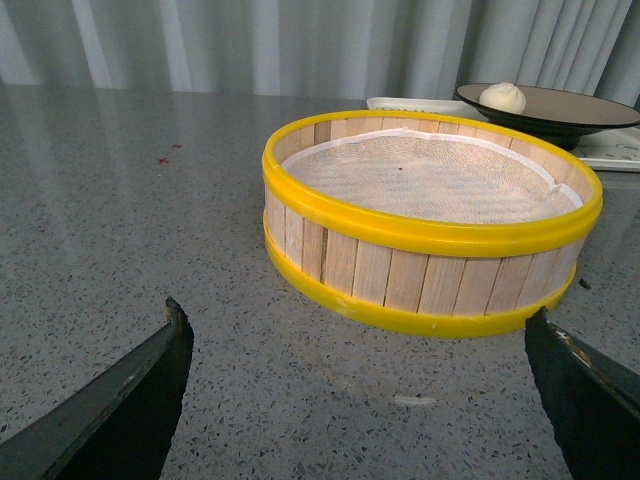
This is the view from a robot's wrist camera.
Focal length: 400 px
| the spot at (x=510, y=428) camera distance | 16.8 centimetres |
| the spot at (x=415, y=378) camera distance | 18.8 centimetres |
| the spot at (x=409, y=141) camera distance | 36.6 centimetres |
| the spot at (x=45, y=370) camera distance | 18.2 centimetres |
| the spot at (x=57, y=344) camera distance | 19.5 centimetres |
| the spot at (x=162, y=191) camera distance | 35.0 centimetres |
